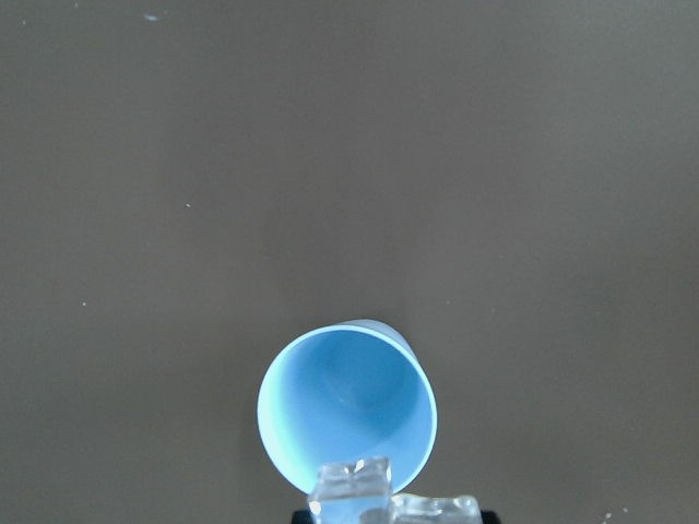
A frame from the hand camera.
How far do you reckon pixel (238, 60) is from pixel (470, 49)?
(A) 8 in
(B) 3 in
(C) 5 in
C
How far is pixel (238, 358) from where the picture was taken?
(A) 12 in
(B) 21 in
A
What's the distance from my viewpoint to pixel (470, 49)?
(A) 7 in
(B) 11 in
B
